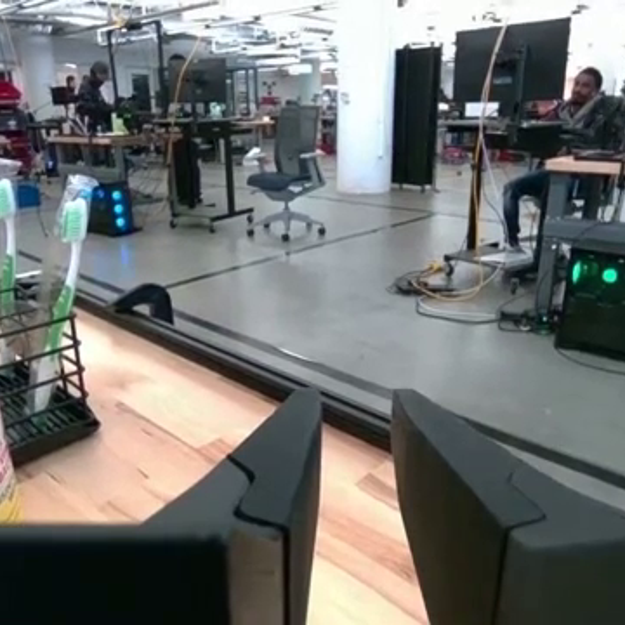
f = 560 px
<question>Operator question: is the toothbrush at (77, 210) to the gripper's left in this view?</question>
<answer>Yes.</answer>
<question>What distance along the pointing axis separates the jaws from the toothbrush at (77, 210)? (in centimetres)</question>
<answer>29.2cm.</answer>
